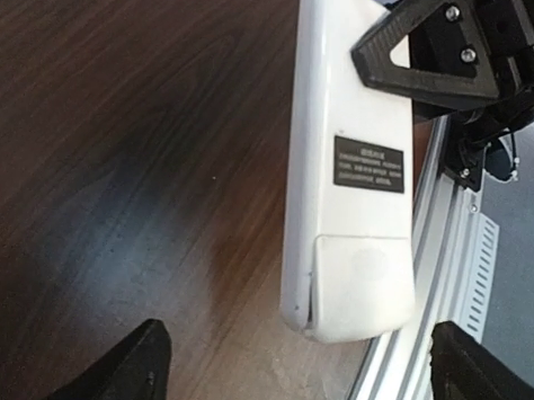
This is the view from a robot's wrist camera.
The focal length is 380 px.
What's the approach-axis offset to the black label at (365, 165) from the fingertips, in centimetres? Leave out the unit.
5.3
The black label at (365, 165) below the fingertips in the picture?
no
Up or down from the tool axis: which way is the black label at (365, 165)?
up
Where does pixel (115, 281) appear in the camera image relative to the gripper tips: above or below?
above
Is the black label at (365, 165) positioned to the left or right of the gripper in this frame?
right
